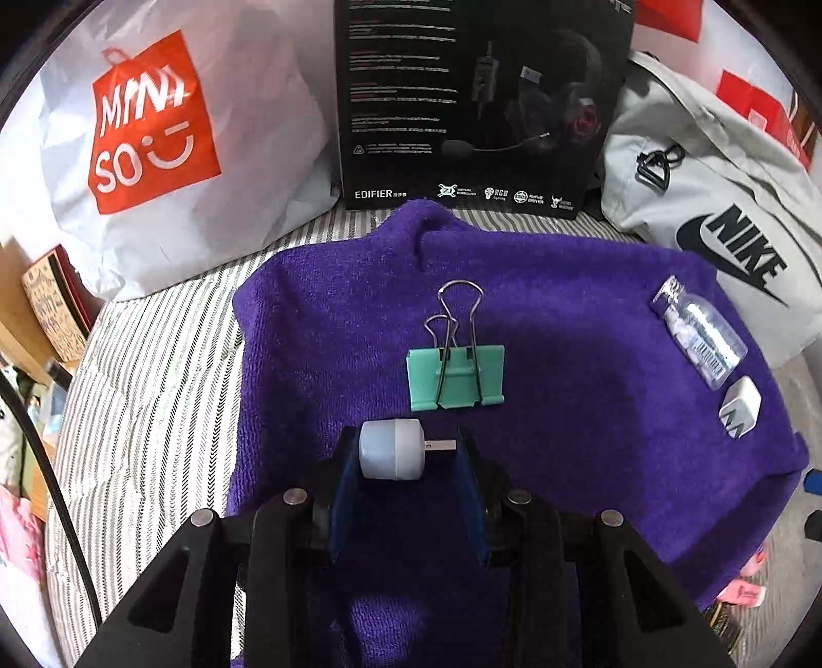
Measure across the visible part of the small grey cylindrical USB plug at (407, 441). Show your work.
True size ≈ 2.2 cm
Edge pixels: (407, 419), (407, 480)
Apparent size = 480 − 419 = 61 px
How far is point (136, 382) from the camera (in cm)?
14.2
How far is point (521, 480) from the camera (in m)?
0.118
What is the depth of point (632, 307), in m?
0.175
